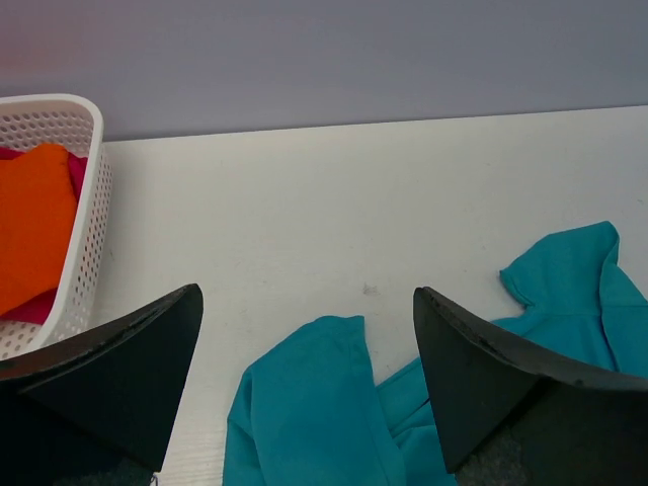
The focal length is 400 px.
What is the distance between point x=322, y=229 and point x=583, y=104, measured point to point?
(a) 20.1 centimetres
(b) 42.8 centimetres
(b)
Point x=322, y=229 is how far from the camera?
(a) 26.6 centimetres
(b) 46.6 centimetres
(b)
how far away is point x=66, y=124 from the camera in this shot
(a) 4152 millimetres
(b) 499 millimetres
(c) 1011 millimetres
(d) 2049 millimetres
(b)
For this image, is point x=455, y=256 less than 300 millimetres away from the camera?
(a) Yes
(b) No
(b)
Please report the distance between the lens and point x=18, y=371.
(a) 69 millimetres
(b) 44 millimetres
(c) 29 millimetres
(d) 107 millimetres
(a)
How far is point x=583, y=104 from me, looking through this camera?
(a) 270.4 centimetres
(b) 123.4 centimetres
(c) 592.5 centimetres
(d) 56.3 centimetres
(d)
